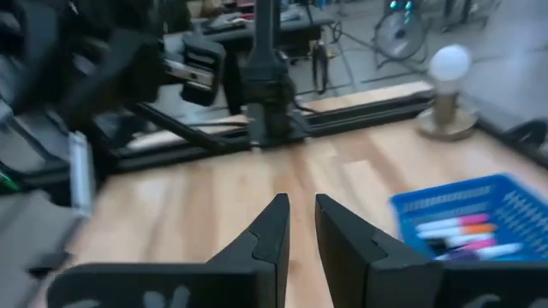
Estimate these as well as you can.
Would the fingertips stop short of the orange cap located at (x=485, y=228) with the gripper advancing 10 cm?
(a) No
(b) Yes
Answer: b
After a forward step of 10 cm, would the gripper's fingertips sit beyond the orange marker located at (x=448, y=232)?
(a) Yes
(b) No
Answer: b
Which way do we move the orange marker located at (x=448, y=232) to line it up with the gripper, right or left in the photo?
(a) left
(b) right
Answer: a
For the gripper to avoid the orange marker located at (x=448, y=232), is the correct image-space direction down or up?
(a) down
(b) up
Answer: b
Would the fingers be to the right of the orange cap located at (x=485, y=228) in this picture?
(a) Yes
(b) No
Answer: b
